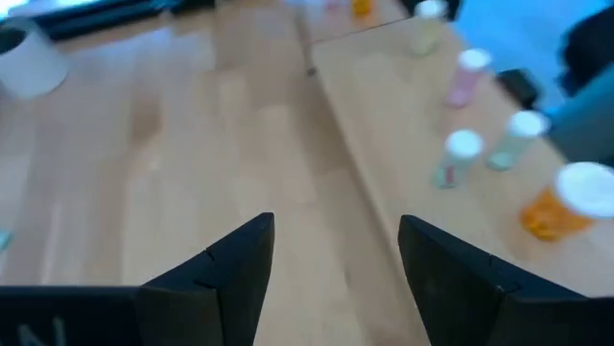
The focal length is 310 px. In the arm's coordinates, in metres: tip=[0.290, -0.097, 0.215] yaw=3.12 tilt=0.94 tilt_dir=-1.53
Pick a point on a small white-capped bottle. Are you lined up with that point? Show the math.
Small white-capped bottle: pixel (463, 142)
Going straight down, the gripper lands at: (342, 326)
Error right in the picture ≈ 0.109 m
Error up in the picture ≈ 0.121 m
Picture right, in the arm's axes = (cos(yaw), sin(yaw)) = (cos(3.12), sin(3.12)) = (-1.000, 0.022)
Picture up, in the arm's axes = (-sin(yaw), cos(yaw)) = (-0.022, -1.000)
Move = error right × picture right + error up × picture up = 0.109 × (-1.000, 0.022) + 0.121 × (-0.022, -1.000) = (-0.112, -0.119) m
Goal = tip + move = (0.290, -0.097) + (-0.112, -0.119) = (0.178, -0.216) m
Distance to move = √((-0.112)² + (-0.119)²) = 0.163 m
Lined up (within 0.02 m)? 0.163 ≥ 0.02, so no
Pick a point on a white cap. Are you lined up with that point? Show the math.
White cap: pixel (585, 178)
Going straight down, the gripper lands at: (342, 326)
Error right in the picture ≈ 0.184 m
Error up in the picture ≈ 0.078 m
Picture right, in the arm's axes = (cos(yaw), sin(yaw)) = (cos(3.12), sin(3.12)) = (-1.000, 0.022)
Picture up, in the arm's axes = (-sin(yaw), cos(yaw)) = (-0.022, -1.000)
Move = error right × picture right + error up × picture up = 0.184 × (-1.000, 0.022) + 0.078 × (-0.022, -1.000) = (-0.186, -0.074) m
Goal = tip + move = (0.290, -0.097) + (-0.186, -0.074) = (0.104, -0.171) m
Distance to move = √((-0.186)² + (-0.074)²) = 0.200 m
Lined up (within 0.02 m)? 0.200 ≥ 0.02, so no
